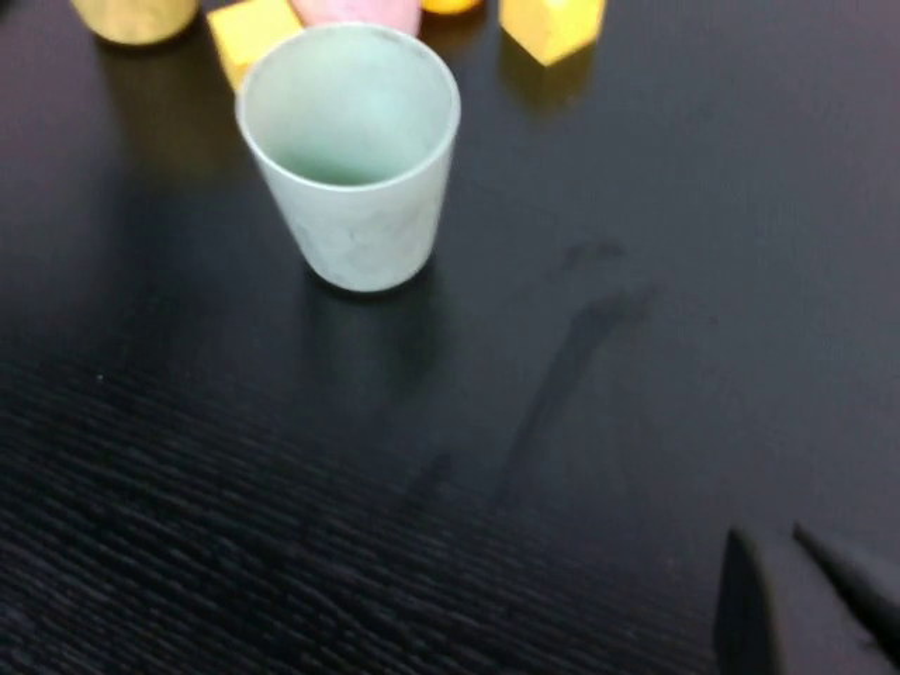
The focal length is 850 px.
Is the green cup @ column 352, row 146's width under 11 cm? Yes
depth of the green cup @ column 352, row 146
In centimetres, please. 36.9 cm
